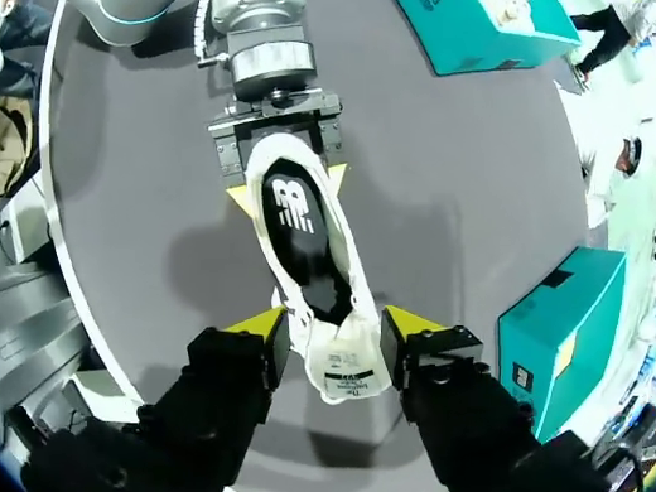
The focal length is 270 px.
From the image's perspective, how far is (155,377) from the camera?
31.7cm

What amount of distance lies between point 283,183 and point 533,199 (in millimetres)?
414

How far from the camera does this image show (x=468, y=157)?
330 mm

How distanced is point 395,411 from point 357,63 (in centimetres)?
53.3

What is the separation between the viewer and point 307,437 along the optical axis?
0.36 meters

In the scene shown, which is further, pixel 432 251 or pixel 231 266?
pixel 432 251

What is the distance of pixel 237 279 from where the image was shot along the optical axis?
0.31m

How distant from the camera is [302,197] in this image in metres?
0.26

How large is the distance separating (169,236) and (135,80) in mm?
230

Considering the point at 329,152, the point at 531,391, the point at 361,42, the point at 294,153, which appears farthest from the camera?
the point at 531,391

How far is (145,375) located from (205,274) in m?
0.22

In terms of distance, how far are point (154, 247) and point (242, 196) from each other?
153 mm

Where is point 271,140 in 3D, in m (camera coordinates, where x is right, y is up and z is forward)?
(-0.042, 0.076, 0.181)

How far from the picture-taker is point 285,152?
18.6 cm

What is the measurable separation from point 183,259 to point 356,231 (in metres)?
0.22

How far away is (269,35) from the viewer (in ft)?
0.54

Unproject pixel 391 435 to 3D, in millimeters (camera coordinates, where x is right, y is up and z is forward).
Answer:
(111, -354, 391)

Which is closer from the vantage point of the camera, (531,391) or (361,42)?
(361,42)

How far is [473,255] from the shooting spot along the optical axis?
35.3 cm

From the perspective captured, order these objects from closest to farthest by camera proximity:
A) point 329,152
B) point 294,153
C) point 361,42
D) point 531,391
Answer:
point 294,153
point 329,152
point 361,42
point 531,391

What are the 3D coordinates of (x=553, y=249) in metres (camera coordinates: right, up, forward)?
(0.437, -0.023, 0.385)

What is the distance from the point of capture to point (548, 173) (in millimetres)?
360

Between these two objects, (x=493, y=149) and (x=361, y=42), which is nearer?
(x=361, y=42)
